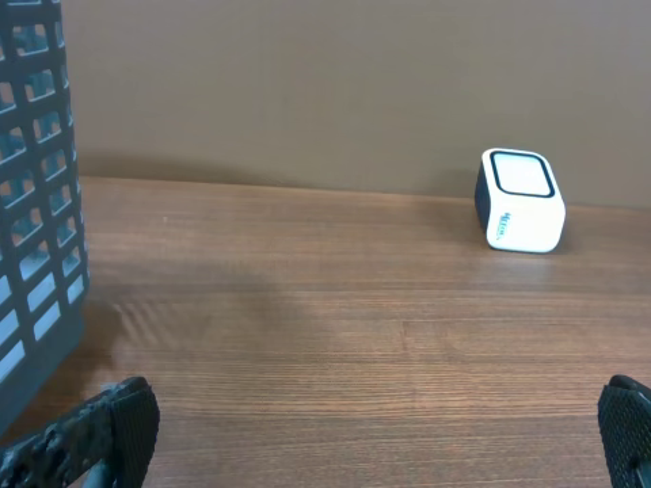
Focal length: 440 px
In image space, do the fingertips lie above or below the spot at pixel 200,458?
In the photo, the fingertips are above the spot at pixel 200,458.
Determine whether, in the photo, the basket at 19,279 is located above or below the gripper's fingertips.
The basket at 19,279 appears above the gripper's fingertips in the photo.
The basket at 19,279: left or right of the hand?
It's left for the basket at 19,279.
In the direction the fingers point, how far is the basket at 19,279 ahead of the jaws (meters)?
0.139 m along the approach axis.
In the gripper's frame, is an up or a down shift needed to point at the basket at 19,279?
Move the gripper down.
